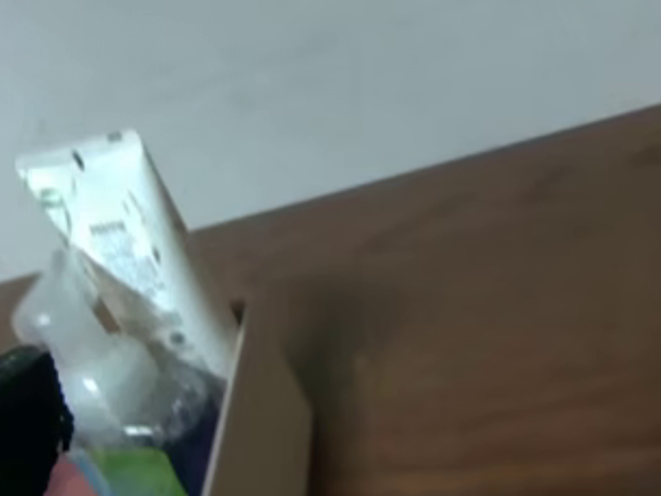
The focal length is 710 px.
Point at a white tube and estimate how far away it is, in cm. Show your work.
Location: (96, 185)
Edge pixels: (74, 146), (188, 363)
Span in the image = √((188 − 74)² + (363 − 146)²) = 245 px
Actual span ≈ 11.8 cm
Distance from the camera = focal length × actual span / span in the image = 710 × 11.8 / 245 = 34.2 cm
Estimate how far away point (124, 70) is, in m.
0.623
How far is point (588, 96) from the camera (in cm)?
60.8
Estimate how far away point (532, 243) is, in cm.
49.6
